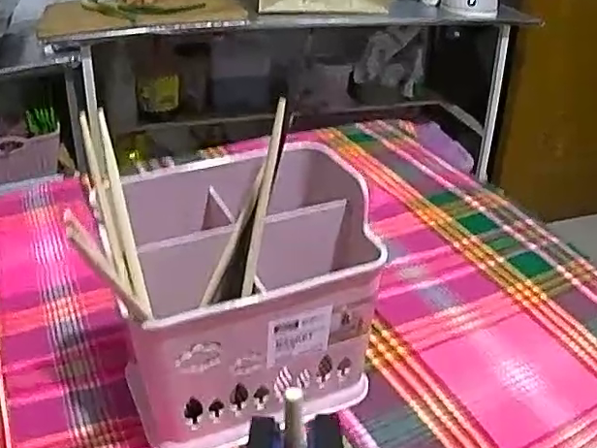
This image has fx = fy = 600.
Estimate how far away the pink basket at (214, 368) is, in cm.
32.0
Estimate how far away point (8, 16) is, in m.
1.074
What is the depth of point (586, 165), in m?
1.816
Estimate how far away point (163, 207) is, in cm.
34.9
